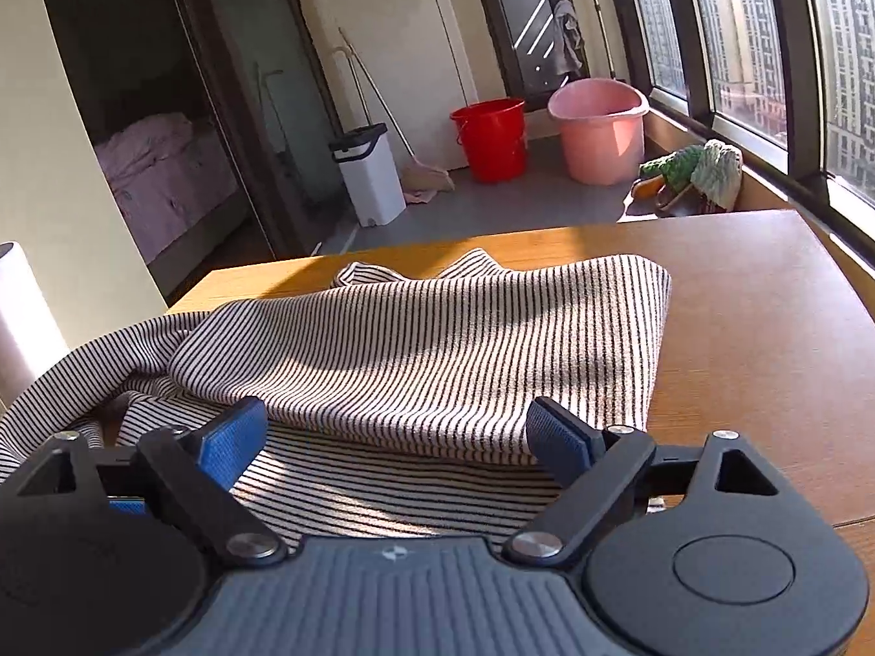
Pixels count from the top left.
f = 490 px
What's the overall length of the white bin? (in metres)
0.41 metres
In this picture, how far from the camera is the red bucket? (in metres)
1.94 metres
How far off is the white bin from whoever took this picture? (in metres)
1.85 metres
I'm curious how wide the white bin is. (in metres)
0.22 metres
The red bucket at (491, 130) and the white bin at (365, 162): distance? (in metres)
0.56 metres
